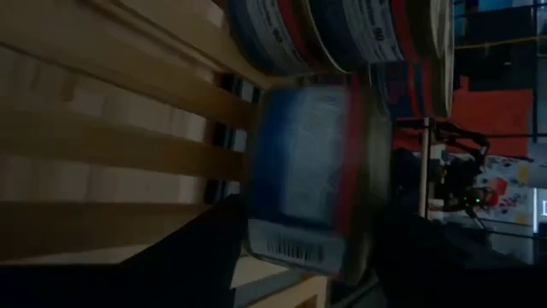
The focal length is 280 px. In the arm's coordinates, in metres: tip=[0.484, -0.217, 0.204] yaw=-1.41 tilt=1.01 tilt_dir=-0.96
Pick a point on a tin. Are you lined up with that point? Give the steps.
Tin: at (312, 185)
Spot straight below the gripper: (229, 194)
Offset right in the picture ≈ -0.022 m, after correcting for the viewing angle (in raw pixels, the point is right of the landing spot)
Offset up in the picture ≈ 0.009 m
Picture right, in the arm's axes = (cos(yaw), sin(yaw)) = (cos(-1.41), sin(-1.41)) = (0.160, -0.987)
Picture up, in the arm's axes = (-sin(yaw), cos(yaw)) = (0.987, 0.160)
Move = offset right * picture right + offset up * picture up = -0.022 * (0.160, -0.987) + 0.009 * (0.987, 0.160) = (0.005, 0.023) m
New position = tip + move = (0.484, -0.217) + (0.005, 0.023) = (0.489, -0.194) m
Distance to move = sqrt(0.005^2 + 0.023^2) = 0.024 m
Lined up (within 0.02 m)? 0.024 >= 0.02, so no
